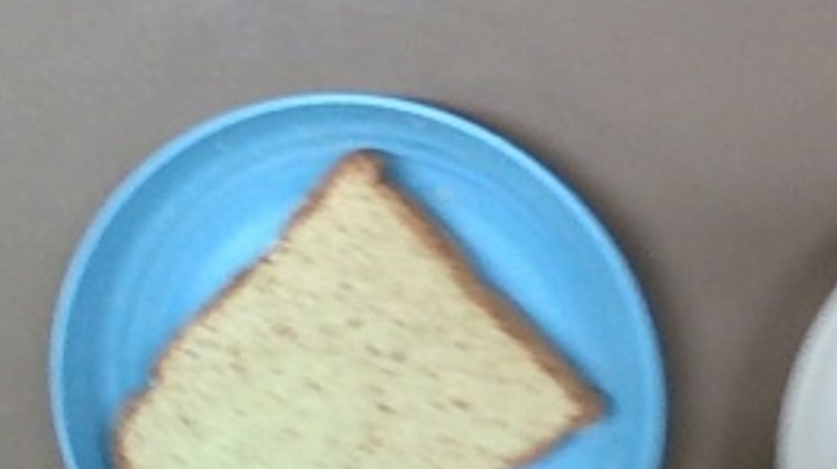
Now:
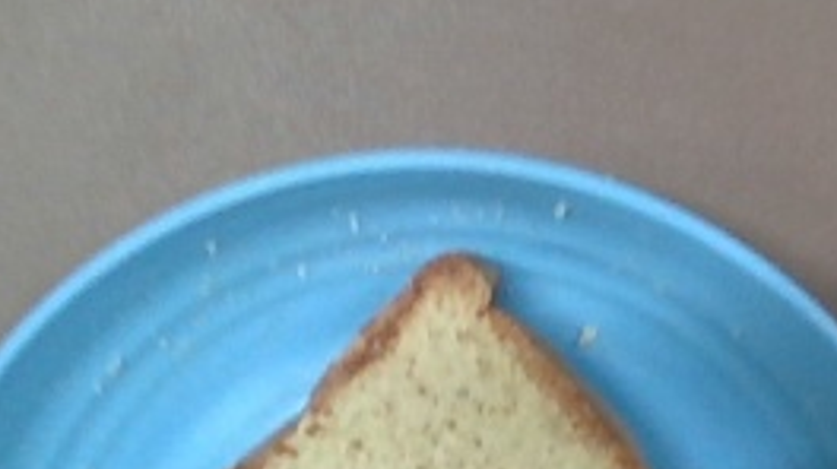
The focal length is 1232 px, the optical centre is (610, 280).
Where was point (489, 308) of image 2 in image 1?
[378, 183]
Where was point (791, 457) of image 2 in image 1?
[558, 266]
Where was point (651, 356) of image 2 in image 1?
[476, 208]
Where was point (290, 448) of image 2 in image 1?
[270, 261]
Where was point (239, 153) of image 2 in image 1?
[238, 87]
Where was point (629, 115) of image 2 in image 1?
[466, 63]
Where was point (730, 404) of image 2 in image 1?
[523, 235]
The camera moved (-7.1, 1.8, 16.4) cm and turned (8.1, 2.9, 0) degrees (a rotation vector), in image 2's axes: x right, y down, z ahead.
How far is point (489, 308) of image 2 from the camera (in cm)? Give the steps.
Same point in image 1: (378, 183)
Lens distortion: small
With the camera's turn undone = (378, 183) rotated by (-8.1, -2.9, 0) degrees = (313, 357)
Shift in x = 313 - 489 = -176 px
Pixels from centre = 313 - 610 = -297 px
Depth = (focal length * move right - pixels from centre * move ahead) / shift = (1232 * (-7.1) - (-297) * 16.4) / (-176) = (-8747.2 - (-4870.8)) / (-176) = -3876.4 / (-176) = 22.0 cm
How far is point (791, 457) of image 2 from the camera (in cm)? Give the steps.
Same point in image 1: (558, 266)
Lens distortion: small
With the camera's turn undone = (558, 266) rotated by (-8.1, -2.9, 0) degrees = (495, 441)
Shift in x = 495 - 791 = -296 px
Pixels from centre = 495 - 610 = -115 px
Depth = (focal length * move right - pixels from centre * move ahead) / shift = (1232 * (-7.1) - (-115) * 16.4) / (-296) = (-8747.2 - (-1886)) / (-296) = -6861.2 / (-296) = 23.2 cm
